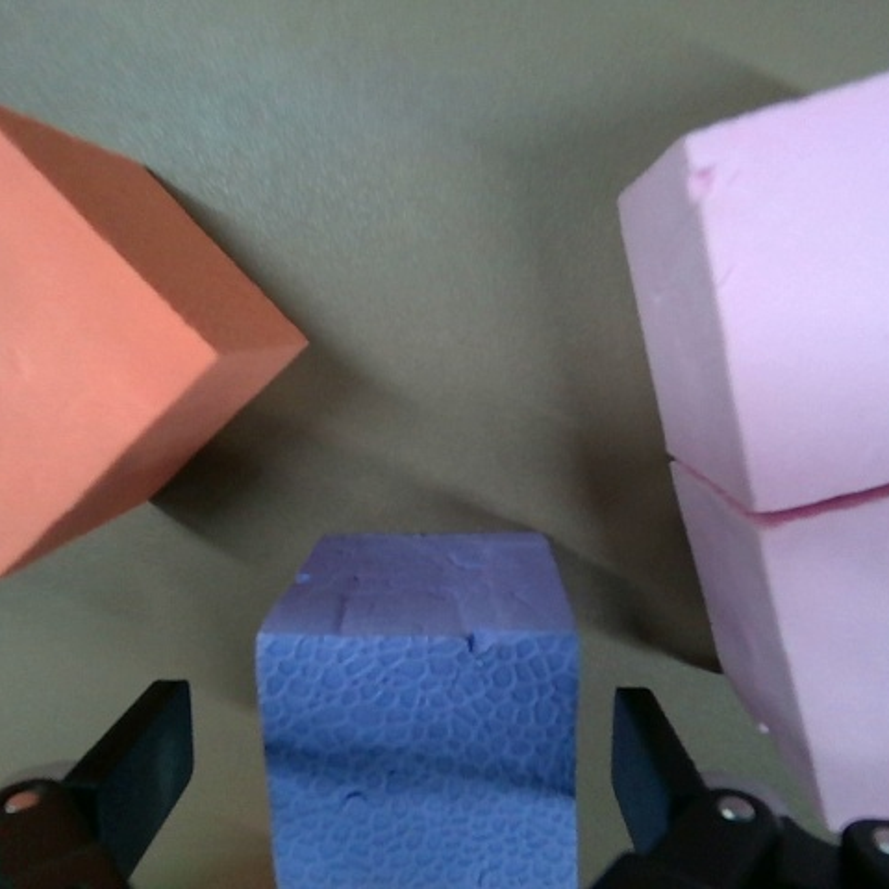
Carrying the bluish-purple cube seen at (x=419, y=656) to the orange block seen at (x=58, y=338) means a horizontal move to the left in the frame.
Gripper direction (vertical, image) to get closer to the orange block seen at (x=58, y=338): up.
the on-screen vertical direction for getting the orange block seen at (x=58, y=338) to the bluish-purple cube seen at (x=419, y=656) is down
